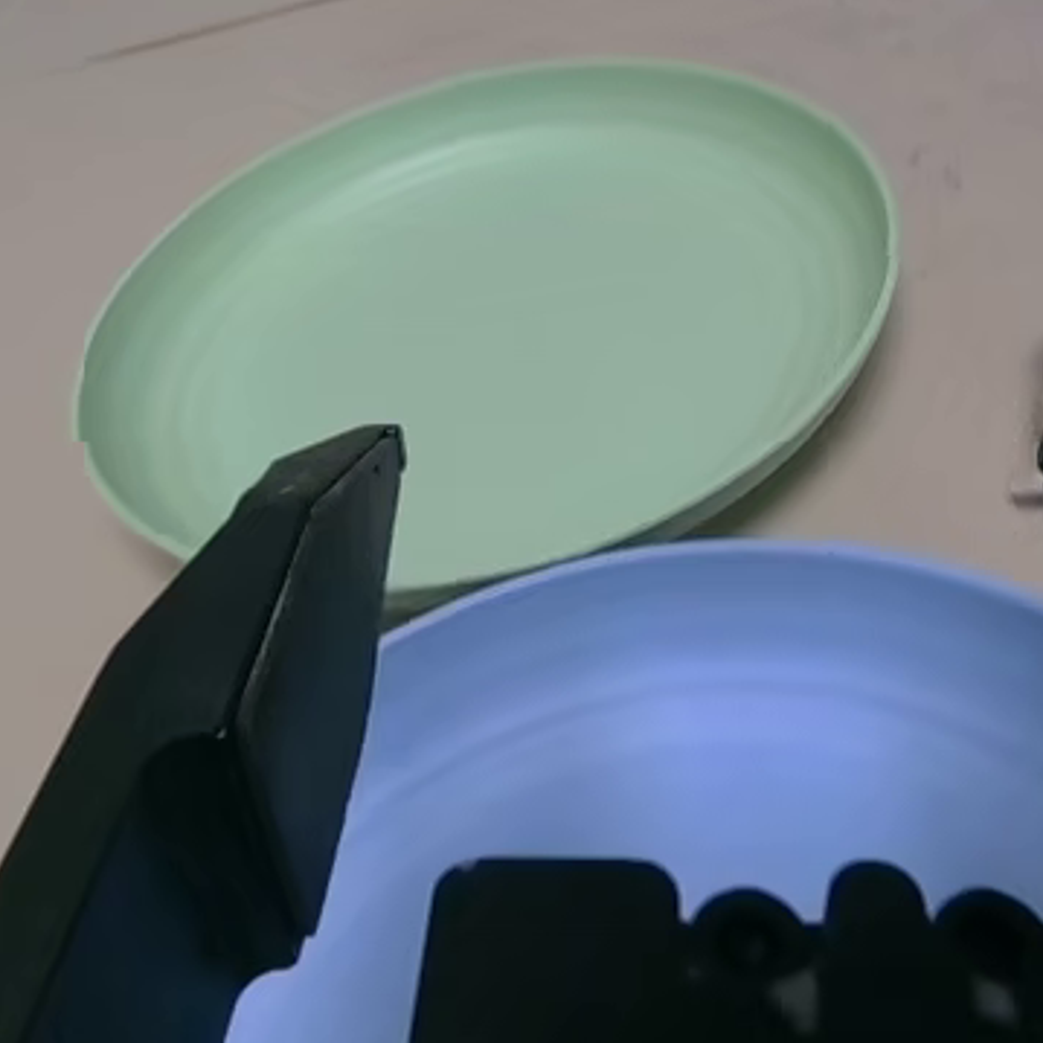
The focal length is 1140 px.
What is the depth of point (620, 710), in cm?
18.7
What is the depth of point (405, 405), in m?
0.258
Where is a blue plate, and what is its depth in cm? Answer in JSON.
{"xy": [730, 713], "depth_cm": 18.4}
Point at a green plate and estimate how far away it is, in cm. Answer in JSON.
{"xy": [605, 277], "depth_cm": 28.1}
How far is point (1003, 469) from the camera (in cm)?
22.3
